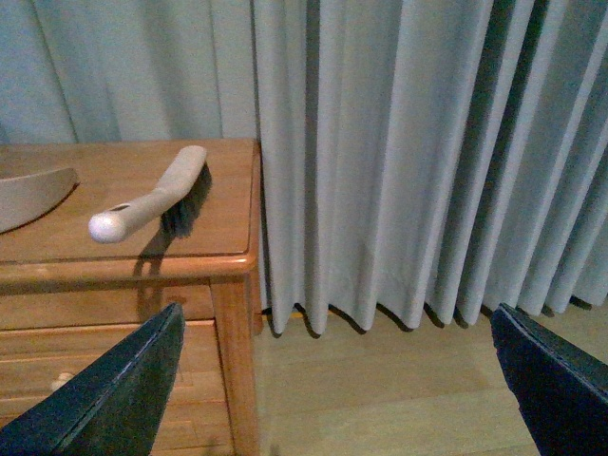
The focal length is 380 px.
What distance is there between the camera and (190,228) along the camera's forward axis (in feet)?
1.413

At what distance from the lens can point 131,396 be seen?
0.076 meters

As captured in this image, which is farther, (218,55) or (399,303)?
(399,303)

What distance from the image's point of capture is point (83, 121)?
71.5 centimetres

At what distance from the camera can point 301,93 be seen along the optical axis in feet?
2.342

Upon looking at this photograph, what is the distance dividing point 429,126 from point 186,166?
1.770ft

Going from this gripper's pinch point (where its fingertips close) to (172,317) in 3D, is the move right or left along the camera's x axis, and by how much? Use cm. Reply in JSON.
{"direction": "left", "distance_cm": 4.0}

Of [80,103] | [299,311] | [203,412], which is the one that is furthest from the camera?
[299,311]

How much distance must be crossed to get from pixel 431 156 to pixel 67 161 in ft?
2.288

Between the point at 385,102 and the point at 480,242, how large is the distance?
16.94 inches

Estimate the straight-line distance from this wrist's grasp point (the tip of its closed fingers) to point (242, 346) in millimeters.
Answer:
394

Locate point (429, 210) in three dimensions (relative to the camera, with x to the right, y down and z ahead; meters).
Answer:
(0.286, -0.050, 0.855)

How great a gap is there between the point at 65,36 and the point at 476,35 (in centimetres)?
70.7

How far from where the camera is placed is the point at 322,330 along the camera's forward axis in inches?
40.39

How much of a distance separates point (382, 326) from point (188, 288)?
76.0 cm

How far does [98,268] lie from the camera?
0.382 metres

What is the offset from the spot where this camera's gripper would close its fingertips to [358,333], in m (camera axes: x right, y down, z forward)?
(0.143, 0.256, 0.938)

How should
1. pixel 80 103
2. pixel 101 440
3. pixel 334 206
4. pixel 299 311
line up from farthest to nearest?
pixel 299 311 → pixel 334 206 → pixel 80 103 → pixel 101 440

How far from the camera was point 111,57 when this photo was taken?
64.1cm

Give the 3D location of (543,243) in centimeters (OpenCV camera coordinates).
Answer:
(61.4, 2.8, 95.9)

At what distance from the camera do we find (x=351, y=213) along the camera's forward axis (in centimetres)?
89.7

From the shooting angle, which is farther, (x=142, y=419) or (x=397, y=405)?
(x=397, y=405)

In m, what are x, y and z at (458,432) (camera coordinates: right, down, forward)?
(0.321, 0.415, 0.776)

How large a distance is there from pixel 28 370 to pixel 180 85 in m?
0.513

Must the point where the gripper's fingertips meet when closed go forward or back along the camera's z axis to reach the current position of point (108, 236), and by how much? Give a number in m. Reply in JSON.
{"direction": "forward", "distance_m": 0.164}

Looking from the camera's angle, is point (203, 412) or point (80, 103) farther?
point (80, 103)

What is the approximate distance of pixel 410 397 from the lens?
856 millimetres
